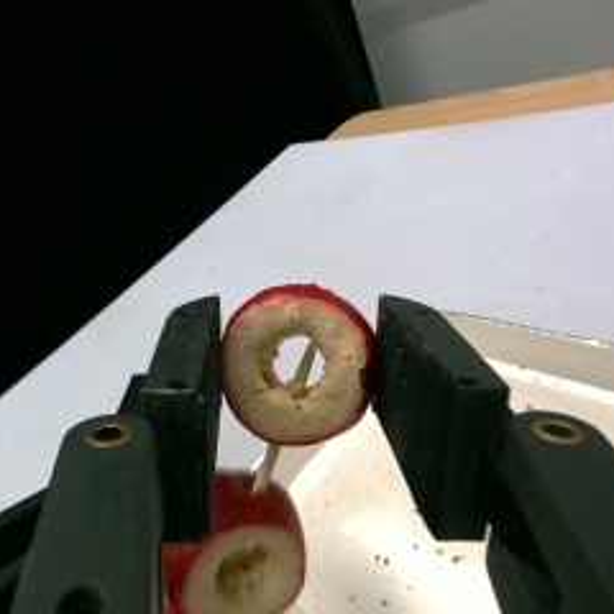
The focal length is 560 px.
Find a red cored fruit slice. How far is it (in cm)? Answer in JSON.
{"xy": [292, 410], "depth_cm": 8.5}
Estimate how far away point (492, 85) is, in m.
1.533
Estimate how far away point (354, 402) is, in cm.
8.6
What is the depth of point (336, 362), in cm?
8.6
